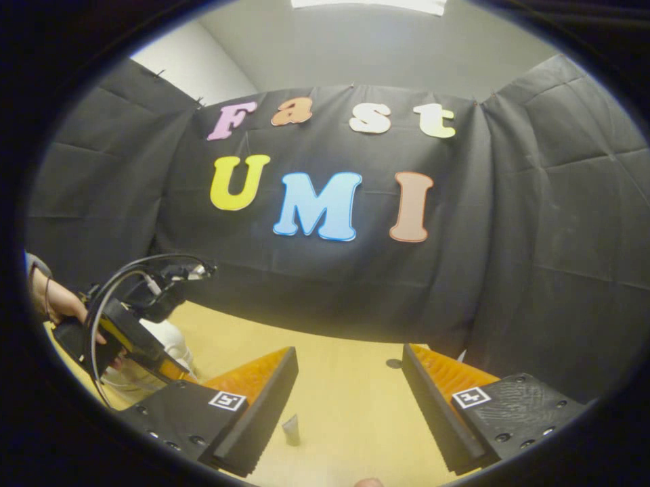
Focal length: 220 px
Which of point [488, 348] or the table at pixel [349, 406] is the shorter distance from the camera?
the table at pixel [349, 406]
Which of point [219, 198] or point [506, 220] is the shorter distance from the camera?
point [506, 220]
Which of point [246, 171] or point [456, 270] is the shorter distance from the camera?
point [456, 270]
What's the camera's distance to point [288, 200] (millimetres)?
813 mm
